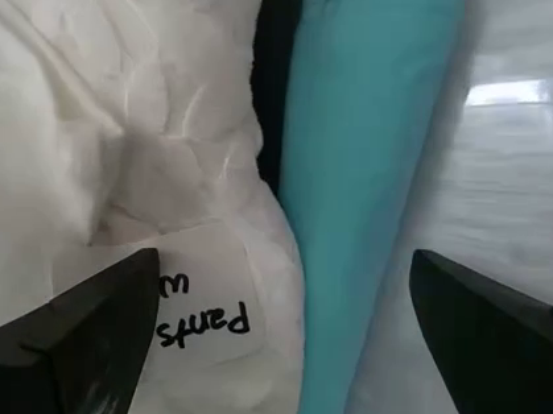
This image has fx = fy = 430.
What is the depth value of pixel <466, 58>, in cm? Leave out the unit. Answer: 11.4
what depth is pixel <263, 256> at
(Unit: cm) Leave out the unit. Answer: 10.9
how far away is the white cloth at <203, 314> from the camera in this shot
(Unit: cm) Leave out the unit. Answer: 10.4
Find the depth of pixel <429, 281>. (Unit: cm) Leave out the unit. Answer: 9.9
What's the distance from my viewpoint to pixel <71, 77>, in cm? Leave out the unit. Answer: 10.2
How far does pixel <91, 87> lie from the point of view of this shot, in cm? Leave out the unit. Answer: 10.3
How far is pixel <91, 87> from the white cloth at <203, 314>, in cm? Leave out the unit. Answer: 6.3
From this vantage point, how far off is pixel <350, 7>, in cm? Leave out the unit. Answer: 11.5
